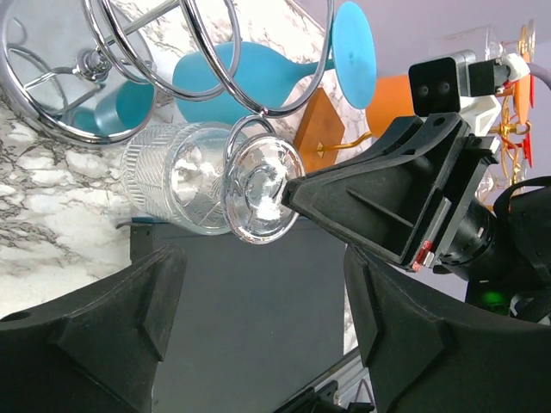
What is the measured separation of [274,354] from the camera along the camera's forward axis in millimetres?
504

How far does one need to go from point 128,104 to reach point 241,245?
21.2 cm

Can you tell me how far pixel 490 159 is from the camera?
205mm

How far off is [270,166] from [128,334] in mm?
104

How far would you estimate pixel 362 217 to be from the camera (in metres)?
0.20

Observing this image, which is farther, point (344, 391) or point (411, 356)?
point (344, 391)

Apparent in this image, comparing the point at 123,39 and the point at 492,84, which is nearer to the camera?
the point at 123,39

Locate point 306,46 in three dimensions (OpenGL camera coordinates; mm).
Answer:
(55, 316, -644)

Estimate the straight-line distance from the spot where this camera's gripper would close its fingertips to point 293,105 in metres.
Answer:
0.09

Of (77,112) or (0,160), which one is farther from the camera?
(77,112)

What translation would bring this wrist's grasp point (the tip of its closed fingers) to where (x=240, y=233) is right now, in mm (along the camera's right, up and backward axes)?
(-12, 7, -19)

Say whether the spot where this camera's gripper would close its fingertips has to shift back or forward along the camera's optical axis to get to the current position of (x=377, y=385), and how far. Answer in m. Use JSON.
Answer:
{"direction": "back", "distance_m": 0.046}

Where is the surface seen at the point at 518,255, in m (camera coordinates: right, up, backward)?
(0.188, -0.035, -0.261)

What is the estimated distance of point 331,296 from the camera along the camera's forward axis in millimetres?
650

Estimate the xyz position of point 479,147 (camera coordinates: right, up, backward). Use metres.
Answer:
(0.123, 0.039, -0.205)

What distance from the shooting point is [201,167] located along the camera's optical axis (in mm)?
167

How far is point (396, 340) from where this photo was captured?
8.6 centimetres

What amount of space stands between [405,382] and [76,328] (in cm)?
7.6

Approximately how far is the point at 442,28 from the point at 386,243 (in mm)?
681

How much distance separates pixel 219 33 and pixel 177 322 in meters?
0.38

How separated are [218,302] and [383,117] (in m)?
0.31

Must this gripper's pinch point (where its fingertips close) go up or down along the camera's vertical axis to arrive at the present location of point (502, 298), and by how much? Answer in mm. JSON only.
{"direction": "down", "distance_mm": 49}

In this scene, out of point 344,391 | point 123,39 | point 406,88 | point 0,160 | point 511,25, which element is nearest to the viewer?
point 123,39

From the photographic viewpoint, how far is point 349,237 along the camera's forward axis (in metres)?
0.20

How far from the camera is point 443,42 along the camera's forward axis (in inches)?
18.18

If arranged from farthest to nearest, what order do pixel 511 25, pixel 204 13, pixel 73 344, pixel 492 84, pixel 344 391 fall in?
pixel 344 391 → pixel 511 25 → pixel 204 13 → pixel 492 84 → pixel 73 344

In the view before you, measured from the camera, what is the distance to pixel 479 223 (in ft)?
0.77
